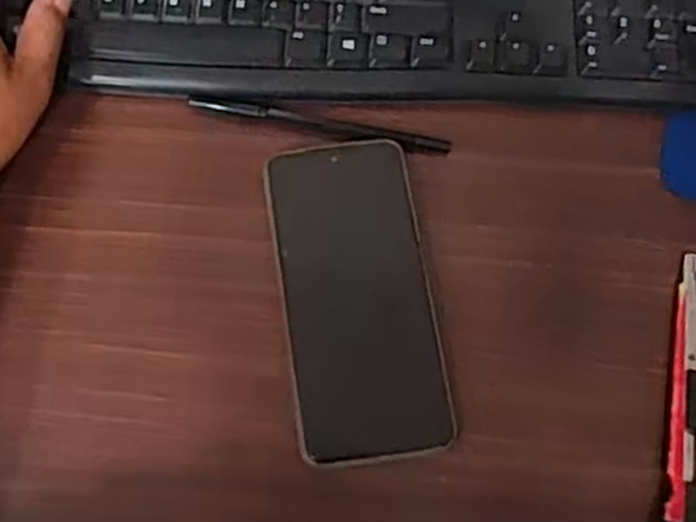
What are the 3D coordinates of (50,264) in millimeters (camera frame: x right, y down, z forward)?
(-158, 2, 430)

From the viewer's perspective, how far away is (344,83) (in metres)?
0.459

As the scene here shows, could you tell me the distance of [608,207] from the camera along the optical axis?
47.0 cm

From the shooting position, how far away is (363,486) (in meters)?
0.412

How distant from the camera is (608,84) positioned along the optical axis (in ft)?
1.536

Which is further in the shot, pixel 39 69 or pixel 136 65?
pixel 136 65

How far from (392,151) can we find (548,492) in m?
0.188

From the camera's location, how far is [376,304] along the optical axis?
1.403ft

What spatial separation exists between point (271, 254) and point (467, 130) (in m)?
0.132

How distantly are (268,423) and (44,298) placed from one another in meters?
0.134

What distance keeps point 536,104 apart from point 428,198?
0.083 meters

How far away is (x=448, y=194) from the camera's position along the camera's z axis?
0.459 metres

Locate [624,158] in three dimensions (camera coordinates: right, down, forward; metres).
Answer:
(0.154, -0.058, 0.474)

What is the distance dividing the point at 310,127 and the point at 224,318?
0.115 m

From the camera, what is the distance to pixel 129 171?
0.446 meters

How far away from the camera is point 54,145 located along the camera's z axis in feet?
1.472

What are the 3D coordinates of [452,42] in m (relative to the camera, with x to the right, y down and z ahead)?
(0.059, -0.124, 0.467)

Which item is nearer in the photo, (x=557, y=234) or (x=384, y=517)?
(x=384, y=517)

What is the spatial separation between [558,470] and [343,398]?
10.9 centimetres

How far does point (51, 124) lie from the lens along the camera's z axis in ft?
1.478

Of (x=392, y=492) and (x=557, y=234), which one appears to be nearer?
(x=392, y=492)
